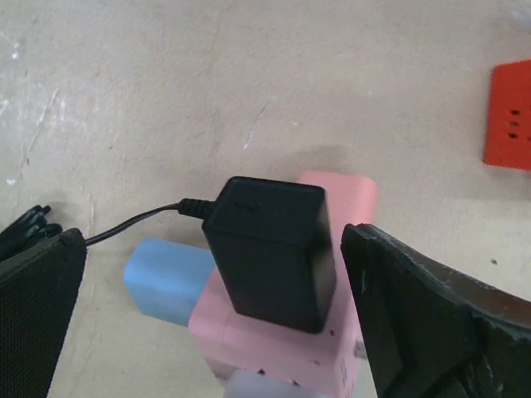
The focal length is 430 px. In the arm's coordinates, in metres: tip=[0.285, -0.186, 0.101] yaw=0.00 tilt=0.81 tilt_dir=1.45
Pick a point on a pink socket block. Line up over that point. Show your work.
Pink socket block: pixel (285, 343)
Where the gripper would land: (221, 231)
Gap right in the image: about 0.021 m
Gap up in the image: about -0.039 m
Image right, in the arm's axes = (cos(yaw), sin(yaw)) = (cos(0.00), sin(0.00)) = (1.000, 0.000)
Image up, in the arm's axes = (-sin(yaw), cos(yaw)) = (0.000, 1.000)
Move = gap right * image right + gap up * image up = 0.021 * (1.000, 0.000) + (-0.039) * (0.000, 1.000) = (0.021, -0.039) m
Target = tip + move = (0.285, -0.186) + (0.021, -0.039) = (0.306, -0.225) m
Length of the move = sqrt(0.021^2 + (-0.039)^2) = 0.044 m
Lined up already (within 0.02 m)? 0.044 >= 0.02, so no
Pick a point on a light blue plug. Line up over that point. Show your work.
Light blue plug: pixel (165, 278)
Where the gripper would land: (221, 231)
Gap right in the image: about -0.022 m
Gap up in the image: about -0.030 m
Image right, in the arm's axes = (cos(yaw), sin(yaw)) = (cos(0.00), sin(0.00)) = (1.000, 0.000)
Image up, in the arm's axes = (-sin(yaw), cos(yaw)) = (0.000, 1.000)
Move = gap right * image right + gap up * image up = -0.022 * (1.000, 0.000) + (-0.030) * (0.000, 1.000) = (-0.022, -0.030) m
Target = tip + move = (0.285, -0.186) + (-0.022, -0.030) = (0.263, -0.216) m
Length of the move = sqrt((-0.022)^2 + (-0.030)^2) = 0.037 m
Lined up already (within 0.02 m)? 0.037 >= 0.02, so no
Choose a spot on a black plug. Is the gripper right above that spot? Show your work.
Black plug: pixel (274, 252)
Where the gripper would land: (221, 231)
Gap right in the image: about 0.013 m
Gap up in the image: about -0.001 m
Image right, in the arm's axes = (cos(yaw), sin(yaw)) = (cos(0.00), sin(0.00)) = (1.000, 0.000)
Image up, in the arm's axes = (-sin(yaw), cos(yaw)) = (0.000, 1.000)
Move = gap right * image right + gap up * image up = 0.013 * (1.000, 0.000) + (-0.001) * (0.000, 1.000) = (0.013, -0.001) m
Target = tip + move = (0.285, -0.186) + (0.013, -0.001) = (0.298, -0.187) m
Length of the move = sqrt(0.013^2 + (-0.001)^2) = 0.013 m
Lined up (within 0.02 m)? 0.013 < 0.02, so yes
